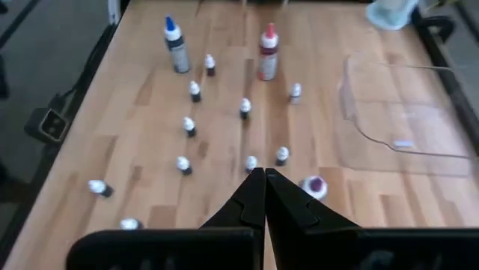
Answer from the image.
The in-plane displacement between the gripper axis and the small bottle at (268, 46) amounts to 3.6 cm to the right and 5.4 cm up.
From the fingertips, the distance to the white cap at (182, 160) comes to 27.2 cm.
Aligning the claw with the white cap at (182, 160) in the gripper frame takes 9.9 cm to the left and 10.6 cm down.
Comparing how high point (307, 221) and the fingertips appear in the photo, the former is lower.
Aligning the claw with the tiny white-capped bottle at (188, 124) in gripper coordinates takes 9.8 cm to the left and 6.7 cm down.
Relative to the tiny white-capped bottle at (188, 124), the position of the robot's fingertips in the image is lower.
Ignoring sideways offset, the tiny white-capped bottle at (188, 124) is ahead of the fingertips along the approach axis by 28.6 cm.
